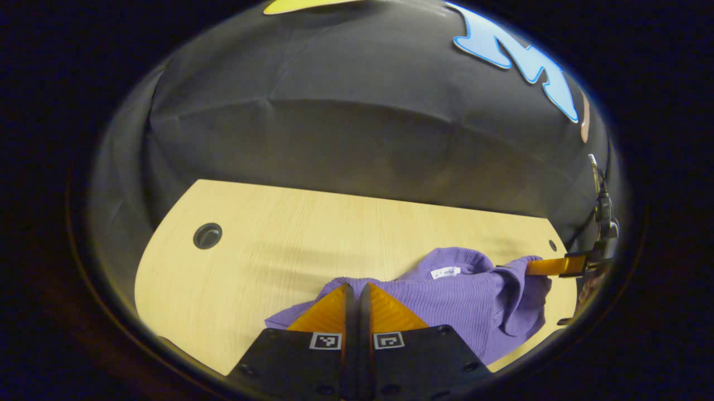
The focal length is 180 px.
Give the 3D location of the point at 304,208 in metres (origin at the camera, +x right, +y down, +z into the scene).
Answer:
(-0.094, 0.007, 0.309)

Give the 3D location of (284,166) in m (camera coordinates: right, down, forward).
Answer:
(-0.143, -0.088, 0.326)

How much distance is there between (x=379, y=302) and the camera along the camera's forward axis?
0.107 m

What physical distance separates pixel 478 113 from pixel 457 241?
0.275 m

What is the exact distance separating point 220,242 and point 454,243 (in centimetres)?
40.9

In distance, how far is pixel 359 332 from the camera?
73 millimetres

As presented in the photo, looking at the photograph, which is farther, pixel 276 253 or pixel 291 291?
pixel 276 253

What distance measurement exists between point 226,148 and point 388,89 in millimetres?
346

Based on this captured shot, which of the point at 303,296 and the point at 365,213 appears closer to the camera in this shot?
the point at 303,296

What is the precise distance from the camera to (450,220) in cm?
34.0

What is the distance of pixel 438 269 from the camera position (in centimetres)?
22.0

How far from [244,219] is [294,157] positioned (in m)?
0.159

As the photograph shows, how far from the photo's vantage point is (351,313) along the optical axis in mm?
92

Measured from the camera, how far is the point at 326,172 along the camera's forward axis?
33.6 cm

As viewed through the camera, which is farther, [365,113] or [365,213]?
[365,213]

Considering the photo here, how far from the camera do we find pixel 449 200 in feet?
1.207

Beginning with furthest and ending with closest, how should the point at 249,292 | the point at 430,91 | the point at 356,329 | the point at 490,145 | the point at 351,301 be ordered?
the point at 490,145, the point at 430,91, the point at 249,292, the point at 351,301, the point at 356,329

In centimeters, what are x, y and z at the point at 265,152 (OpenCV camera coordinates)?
(-18.0, -11.7, 30.5)

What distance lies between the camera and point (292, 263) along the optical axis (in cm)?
22.2

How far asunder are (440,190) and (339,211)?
0.217 meters

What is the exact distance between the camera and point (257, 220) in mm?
270

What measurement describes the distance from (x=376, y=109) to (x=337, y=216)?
0.215 m

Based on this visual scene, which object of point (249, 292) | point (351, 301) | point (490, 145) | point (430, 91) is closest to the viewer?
point (351, 301)
